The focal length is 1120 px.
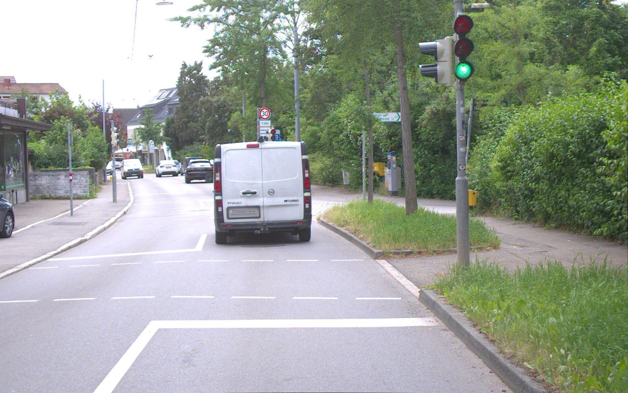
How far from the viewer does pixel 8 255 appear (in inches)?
806

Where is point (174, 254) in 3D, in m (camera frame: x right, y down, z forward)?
(-2.40, 1.08, 19.53)

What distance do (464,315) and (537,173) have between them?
45.6 ft

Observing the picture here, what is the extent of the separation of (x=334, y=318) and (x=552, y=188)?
491 inches

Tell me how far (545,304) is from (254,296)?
4037 mm

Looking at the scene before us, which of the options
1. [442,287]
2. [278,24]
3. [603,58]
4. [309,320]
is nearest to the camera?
[309,320]

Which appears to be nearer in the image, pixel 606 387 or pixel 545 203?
pixel 606 387

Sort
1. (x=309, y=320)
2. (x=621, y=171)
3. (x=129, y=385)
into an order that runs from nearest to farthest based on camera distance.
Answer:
(x=129, y=385) → (x=309, y=320) → (x=621, y=171)

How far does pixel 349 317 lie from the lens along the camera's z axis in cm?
1116

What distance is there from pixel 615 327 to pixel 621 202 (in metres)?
11.6

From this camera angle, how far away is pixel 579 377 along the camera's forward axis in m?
6.91

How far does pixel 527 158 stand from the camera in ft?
81.6

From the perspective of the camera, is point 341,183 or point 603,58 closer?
point 603,58

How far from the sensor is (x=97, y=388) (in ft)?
25.2

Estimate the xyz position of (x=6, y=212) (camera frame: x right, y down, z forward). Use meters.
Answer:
(-6.81, 0.44, 25.01)

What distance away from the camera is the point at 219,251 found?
1968cm

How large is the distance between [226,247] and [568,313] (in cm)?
1221

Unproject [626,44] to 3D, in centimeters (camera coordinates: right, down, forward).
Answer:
(1259, -589, 4486)

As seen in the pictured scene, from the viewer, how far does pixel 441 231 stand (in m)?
18.1

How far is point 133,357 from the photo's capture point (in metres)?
8.83

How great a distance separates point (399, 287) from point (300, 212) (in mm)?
6919

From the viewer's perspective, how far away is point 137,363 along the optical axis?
865 centimetres

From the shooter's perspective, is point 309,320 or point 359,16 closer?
point 309,320
